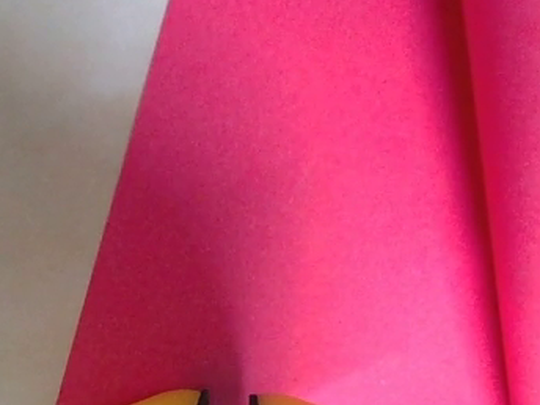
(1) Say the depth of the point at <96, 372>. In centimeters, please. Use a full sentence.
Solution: From where the picture was taken, the point at <96, 372> is about 8.2 centimetres away.
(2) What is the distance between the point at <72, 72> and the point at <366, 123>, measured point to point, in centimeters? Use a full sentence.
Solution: The segment joining the point at <72, 72> and the point at <366, 123> has a length of 4.0 centimetres.
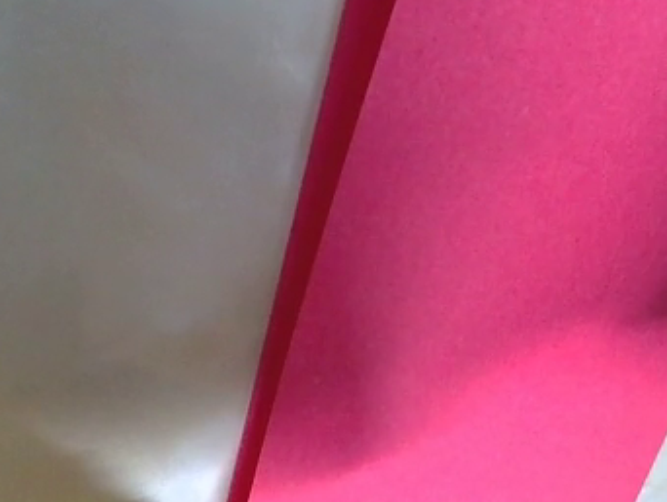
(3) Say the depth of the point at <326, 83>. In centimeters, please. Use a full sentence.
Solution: From where the picture was taken, the point at <326, 83> is about 7.4 centimetres away.
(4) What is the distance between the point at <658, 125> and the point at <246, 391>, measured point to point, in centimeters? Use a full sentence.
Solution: The segment joining the point at <658, 125> and the point at <246, 391> has a length of 6.4 centimetres.
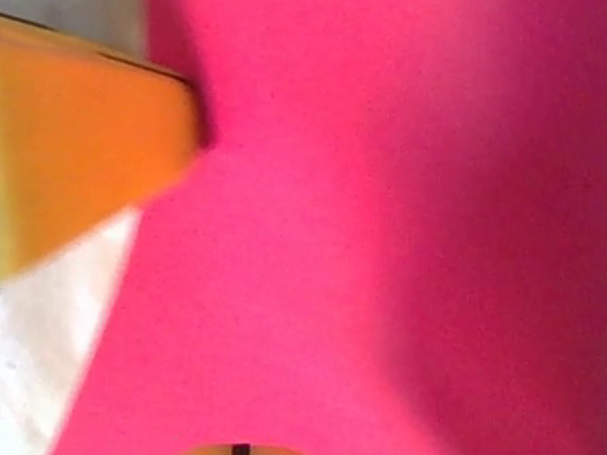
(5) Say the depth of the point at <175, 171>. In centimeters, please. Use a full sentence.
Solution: From where the picture was taken, the point at <175, 171> is about 11.8 centimetres away.
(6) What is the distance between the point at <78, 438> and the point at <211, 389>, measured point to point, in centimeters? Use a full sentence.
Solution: The segment joining the point at <78, 438> and the point at <211, 389> has a length of 7.3 centimetres.
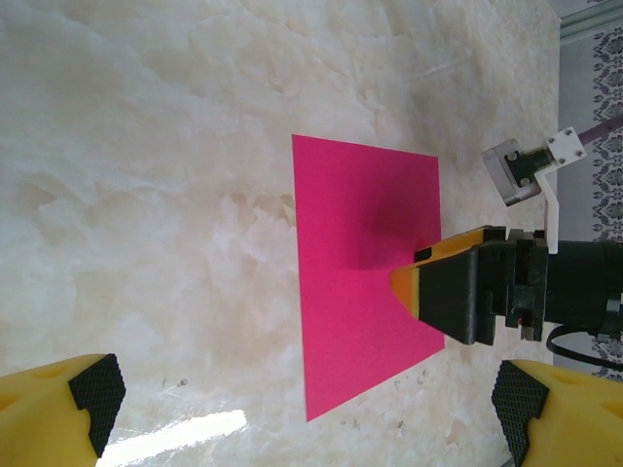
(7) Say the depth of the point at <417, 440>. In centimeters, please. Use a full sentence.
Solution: From where the picture was taken, the point at <417, 440> is about 34.6 centimetres away.
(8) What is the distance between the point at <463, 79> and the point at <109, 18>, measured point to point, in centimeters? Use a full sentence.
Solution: The segment joining the point at <463, 79> and the point at <109, 18> has a length of 36.5 centimetres.
